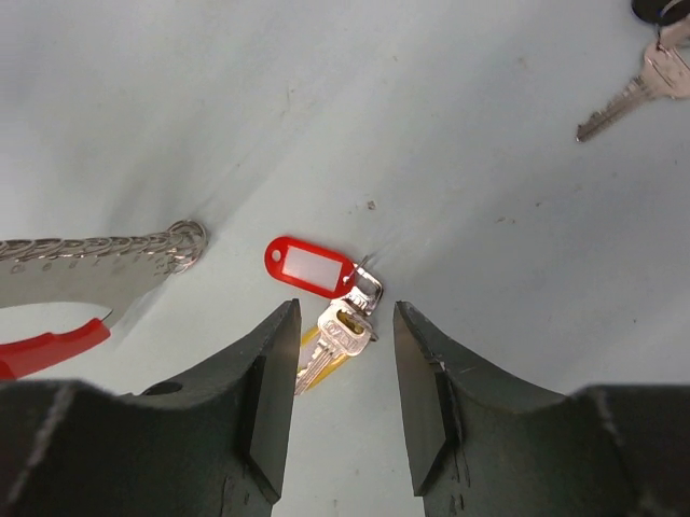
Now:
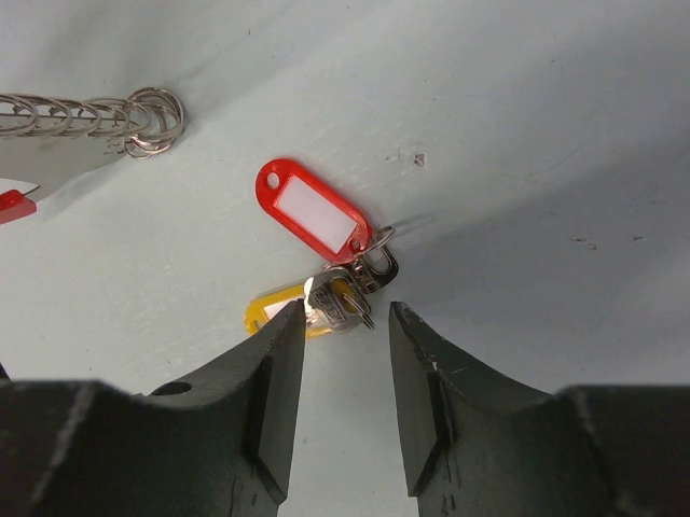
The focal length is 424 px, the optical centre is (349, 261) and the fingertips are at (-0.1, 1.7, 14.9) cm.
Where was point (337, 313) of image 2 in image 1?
[348, 339]
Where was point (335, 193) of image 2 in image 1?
[321, 248]
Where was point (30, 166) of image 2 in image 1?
[106, 291]
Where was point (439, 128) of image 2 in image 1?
[377, 180]
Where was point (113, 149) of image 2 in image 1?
[160, 269]
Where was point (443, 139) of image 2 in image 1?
[382, 186]
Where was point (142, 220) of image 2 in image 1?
[189, 319]
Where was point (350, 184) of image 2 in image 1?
[330, 238]
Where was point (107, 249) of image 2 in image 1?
[165, 353]
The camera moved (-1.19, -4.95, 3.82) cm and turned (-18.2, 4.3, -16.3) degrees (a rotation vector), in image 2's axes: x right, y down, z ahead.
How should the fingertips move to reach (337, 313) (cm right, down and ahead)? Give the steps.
Match in image 1: (348, 339)
Lens distortion: small
Corrected for the turn = (348, 339) rotated by (18.2, -4.3, 16.3) degrees = (314, 197)
Shift in y = 197 - 313 = -116 px
Pixels from centre = 197 - 261 = -64 px
Depth = (focal length · move down - pixels from centre · move ahead) / shift = (424 · (-4.95) - (-64) · 3.82) / (-116) = (-2098.8 - (-244.48)) / (-116) = -1854.32 / (-116) = 16.0 cm
Right of the camera = (x - centre x) · depth / focal length = (337 - 349) · 16.0 / 424 = -0.5 cm
Down from the camera = (y - centre y) · depth / focal length = (313 - 261) · 16.0 / 424 = 2.0 cm
From the fingertips = (right, down, depth) - fingertips = (-0.5, 2.0, 16.0) - (-0.1, 1.7, 14.9) = (-0.4, 0.3, 1.1) cm
If I closed now, would that point be between the fingertips? maybe
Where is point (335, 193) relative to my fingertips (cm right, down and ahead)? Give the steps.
Match in image 1: (321, 248)
Lens distortion: small
Corrected for the turn = (321, 248) rotated by (18.2, -4.3, 16.3) degrees = (311, 95)
Shift in y = 95 - 193 = -98 px
Pixels from centre = 95 - 261 = -166 px
Depth = (focal length · move down - pixels from centre · move ahead) / shift = (424 · (-4.95) - (-166) · 3.82) / (-98) = (-2098.8 - (-634.12)) / (-98) = -1464.68 / (-98) = 14.9 cm
Right of the camera = (x - centre x) · depth / focal length = (335 - 349) · 14.9 / 424 = -0.5 cm
Down from the camera = (y - centre y) · depth / focal length = (193 - 261) · 14.9 / 424 = -2.4 cm
From the fingertips = (right, down, depth) - fingertips = (-0.5, -2.4, 14.9) - (-0.1, 1.7, 14.9) = (-0.4, -4.1, 0.0) cm
If I closed now, would that point be between the fingertips? no
